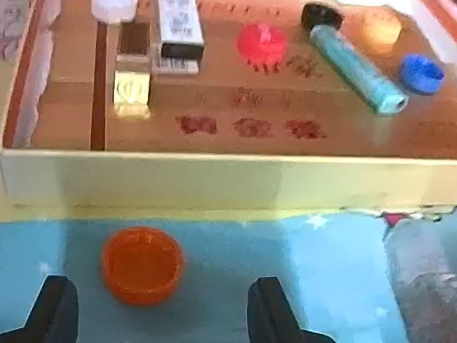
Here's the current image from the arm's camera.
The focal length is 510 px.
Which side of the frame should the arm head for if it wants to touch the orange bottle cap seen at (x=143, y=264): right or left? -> left
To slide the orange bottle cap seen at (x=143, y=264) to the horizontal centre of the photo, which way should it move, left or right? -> right
